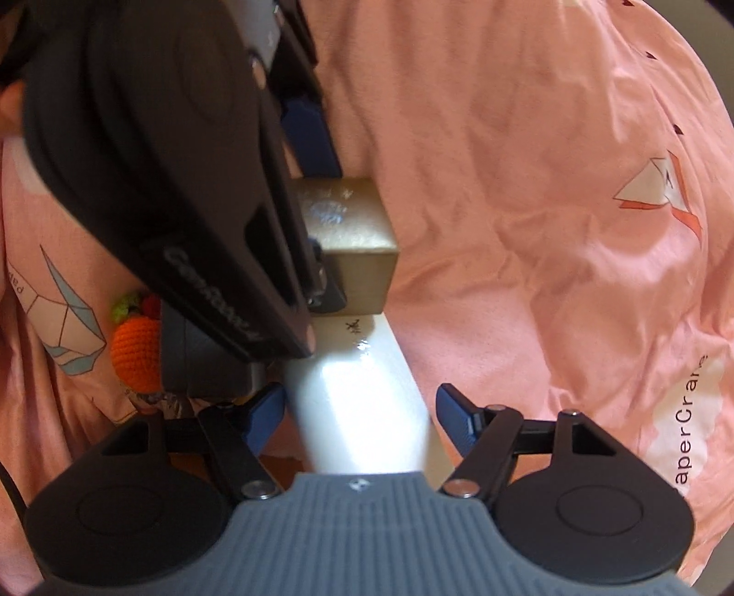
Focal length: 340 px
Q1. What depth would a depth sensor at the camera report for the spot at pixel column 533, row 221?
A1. 21.3 cm

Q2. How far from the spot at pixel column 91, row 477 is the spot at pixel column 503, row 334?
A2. 22.0 cm

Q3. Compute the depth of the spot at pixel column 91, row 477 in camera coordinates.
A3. 4.7 cm

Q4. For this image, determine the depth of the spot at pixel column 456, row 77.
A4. 15.2 cm

